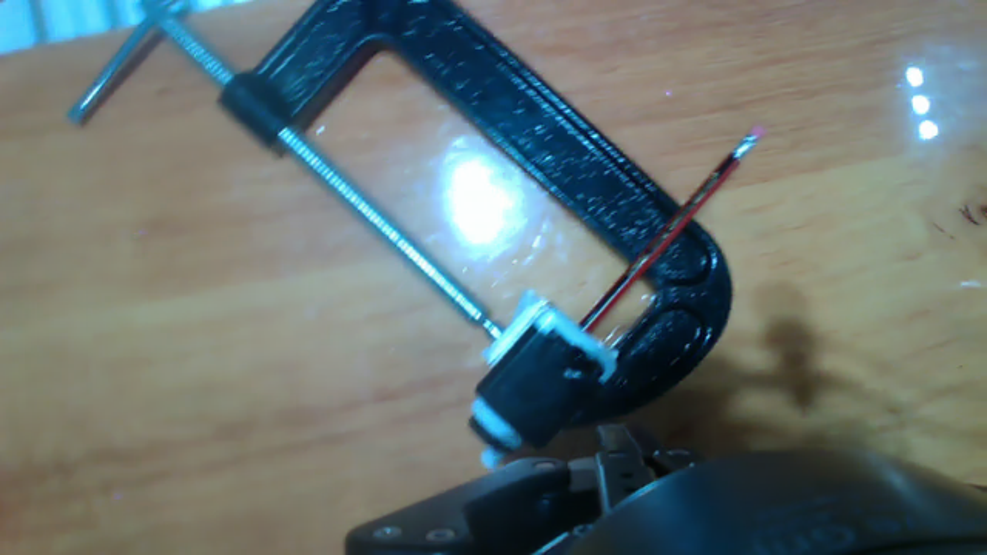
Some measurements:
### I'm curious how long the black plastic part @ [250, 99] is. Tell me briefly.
I make the black plastic part @ [250, 99] about 39 millimetres.

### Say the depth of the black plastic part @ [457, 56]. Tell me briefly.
Somewhere near 396 millimetres.

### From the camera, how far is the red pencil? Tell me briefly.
The camera is 389 millimetres from the red pencil.

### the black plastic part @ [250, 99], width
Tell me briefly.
Looks like 27 millimetres.

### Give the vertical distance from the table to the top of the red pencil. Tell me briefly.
Its top is 51 millimetres up.

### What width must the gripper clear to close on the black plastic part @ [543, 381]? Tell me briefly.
It measures about 48 millimetres.

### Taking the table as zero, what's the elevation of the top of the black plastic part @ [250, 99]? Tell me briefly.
It reaches 26 millimetres.

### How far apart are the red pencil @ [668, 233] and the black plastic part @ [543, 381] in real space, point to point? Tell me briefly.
Just about 119 millimetres.

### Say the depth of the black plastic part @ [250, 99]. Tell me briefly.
Looks like 386 millimetres.

